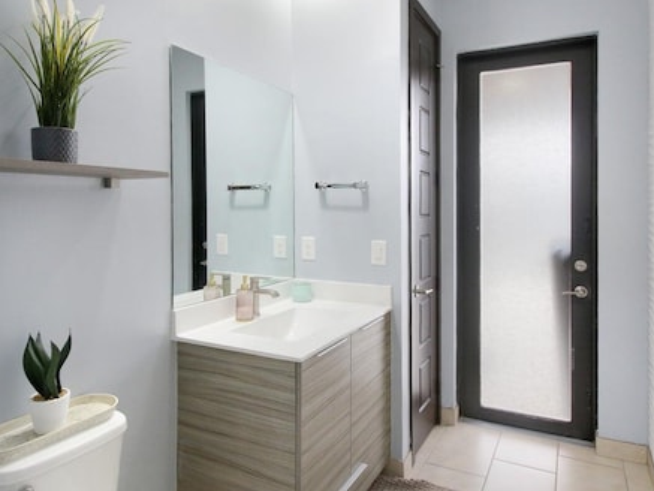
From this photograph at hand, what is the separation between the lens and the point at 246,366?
5.73 feet

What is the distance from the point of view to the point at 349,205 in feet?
8.50

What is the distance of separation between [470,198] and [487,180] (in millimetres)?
149

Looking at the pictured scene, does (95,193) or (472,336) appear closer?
(95,193)

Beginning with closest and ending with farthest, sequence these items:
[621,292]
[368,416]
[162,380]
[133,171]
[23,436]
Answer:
[23,436] → [133,171] → [162,380] → [368,416] → [621,292]

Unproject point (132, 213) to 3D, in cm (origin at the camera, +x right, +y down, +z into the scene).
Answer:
(-70, -11, 173)

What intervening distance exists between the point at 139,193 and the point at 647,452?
2.92 metres

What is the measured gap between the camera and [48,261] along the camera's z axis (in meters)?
1.43

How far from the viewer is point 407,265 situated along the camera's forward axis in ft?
8.40

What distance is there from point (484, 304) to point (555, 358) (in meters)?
0.52

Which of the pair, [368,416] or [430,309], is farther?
[430,309]

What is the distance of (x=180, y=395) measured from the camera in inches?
74.4

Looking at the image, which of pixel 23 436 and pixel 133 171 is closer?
pixel 23 436

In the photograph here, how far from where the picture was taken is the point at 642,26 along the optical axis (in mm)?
2644

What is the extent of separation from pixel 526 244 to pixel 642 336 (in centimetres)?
79

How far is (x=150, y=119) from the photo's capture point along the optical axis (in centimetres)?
180

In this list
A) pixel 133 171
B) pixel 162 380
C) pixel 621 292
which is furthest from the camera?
pixel 621 292

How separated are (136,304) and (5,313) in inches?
18.5

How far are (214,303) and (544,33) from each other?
8.00ft

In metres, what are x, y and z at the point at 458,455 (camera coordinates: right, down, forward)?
(0.75, 1.21, 2.74)

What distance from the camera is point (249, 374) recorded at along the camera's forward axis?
68.6 inches

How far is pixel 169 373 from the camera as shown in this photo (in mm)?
1878

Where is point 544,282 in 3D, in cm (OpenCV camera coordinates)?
(132, 23, 295)
